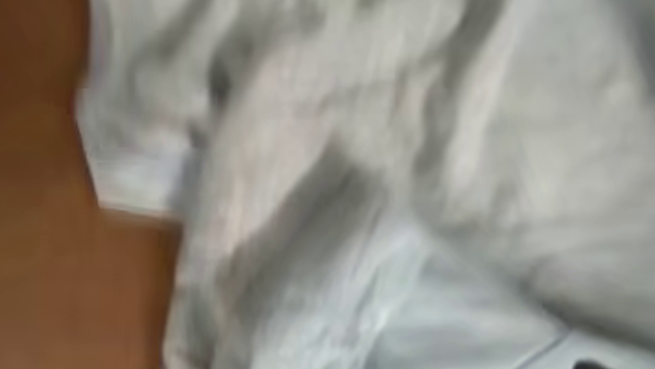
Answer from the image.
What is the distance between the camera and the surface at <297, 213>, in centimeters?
21 cm
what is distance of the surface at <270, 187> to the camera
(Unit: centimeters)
21 cm
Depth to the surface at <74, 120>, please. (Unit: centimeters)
21 cm
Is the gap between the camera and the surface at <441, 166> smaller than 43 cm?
Yes
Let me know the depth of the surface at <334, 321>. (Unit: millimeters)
211 mm
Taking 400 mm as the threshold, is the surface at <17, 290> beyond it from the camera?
No
